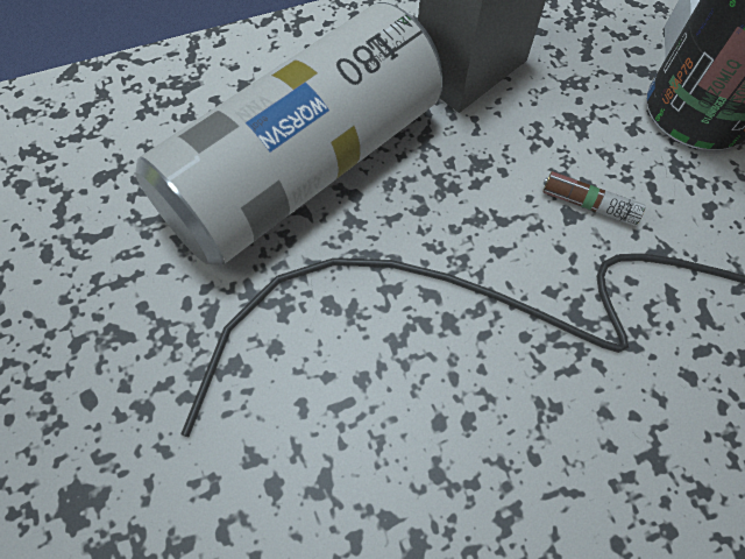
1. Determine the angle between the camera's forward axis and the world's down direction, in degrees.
26
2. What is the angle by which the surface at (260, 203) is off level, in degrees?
67
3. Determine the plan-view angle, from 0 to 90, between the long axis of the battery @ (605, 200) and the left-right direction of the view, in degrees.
24
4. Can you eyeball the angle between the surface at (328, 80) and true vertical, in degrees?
75
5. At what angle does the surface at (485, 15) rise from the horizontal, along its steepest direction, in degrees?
90
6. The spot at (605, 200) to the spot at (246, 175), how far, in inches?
6.2
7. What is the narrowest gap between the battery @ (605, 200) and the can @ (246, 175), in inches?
2.4
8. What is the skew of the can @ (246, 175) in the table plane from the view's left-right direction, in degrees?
44
